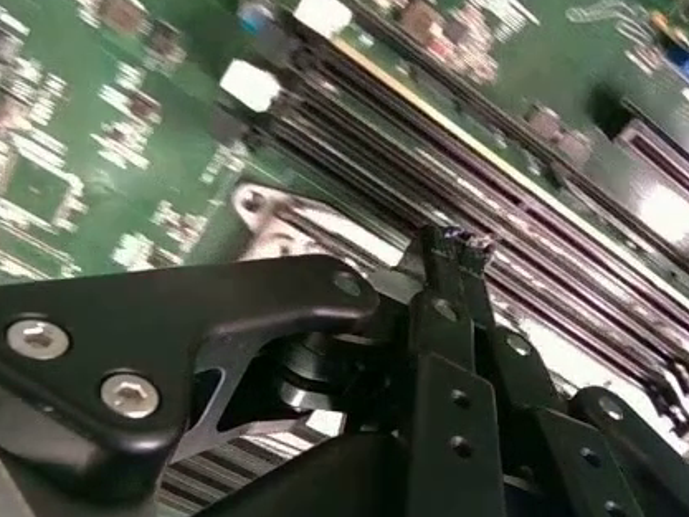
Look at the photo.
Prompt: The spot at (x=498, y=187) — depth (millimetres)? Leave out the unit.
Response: 156

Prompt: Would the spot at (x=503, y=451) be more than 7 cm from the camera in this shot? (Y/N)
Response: Y

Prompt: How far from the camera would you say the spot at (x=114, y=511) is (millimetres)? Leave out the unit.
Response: 71

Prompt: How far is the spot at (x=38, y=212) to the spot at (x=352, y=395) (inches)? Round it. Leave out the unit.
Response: 4

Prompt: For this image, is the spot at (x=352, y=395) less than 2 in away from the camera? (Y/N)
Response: N

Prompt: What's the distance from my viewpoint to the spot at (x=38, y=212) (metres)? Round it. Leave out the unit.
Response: 0.17

